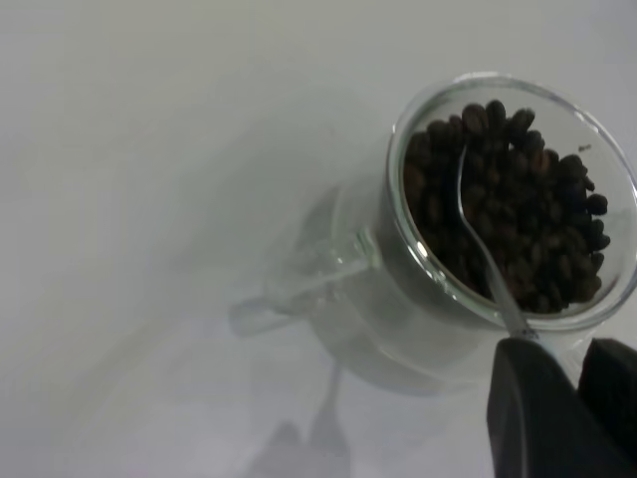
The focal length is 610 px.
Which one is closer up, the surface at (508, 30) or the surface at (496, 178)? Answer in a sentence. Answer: Depth-wise, of the surface at (508, 30) and the surface at (496, 178), the nearer is the surface at (496, 178).
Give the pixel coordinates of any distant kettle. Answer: I don't see any distant kettle in this image.
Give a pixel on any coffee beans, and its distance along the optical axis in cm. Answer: (542, 229), 20 centimetres
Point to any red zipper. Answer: I can't spot any red zipper.
